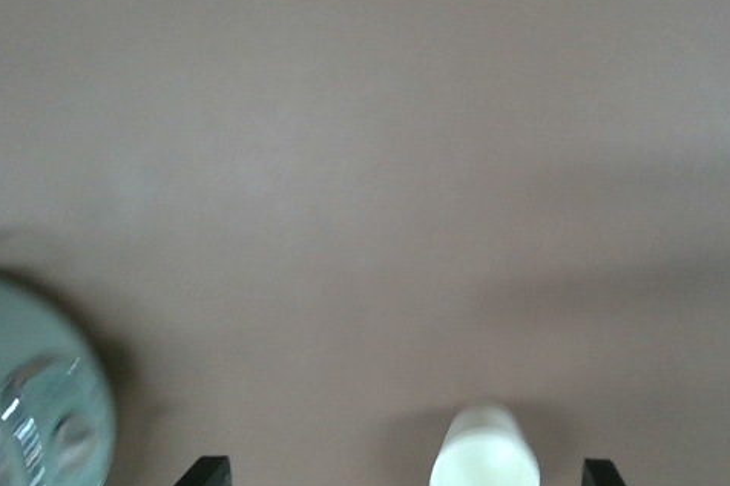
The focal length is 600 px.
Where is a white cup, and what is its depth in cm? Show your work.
Position in the image: (485, 485)
Edges: (431, 473), (539, 473)
Span in pixels = 539 - 431 = 108 px
Actual span: about 7.6 cm
Distance = focal length * actual span / span in pixels = 600 * 7.6 / 108 = 42.2 cm
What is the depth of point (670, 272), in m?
0.477
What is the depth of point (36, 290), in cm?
48.4
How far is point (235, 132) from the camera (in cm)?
46.4
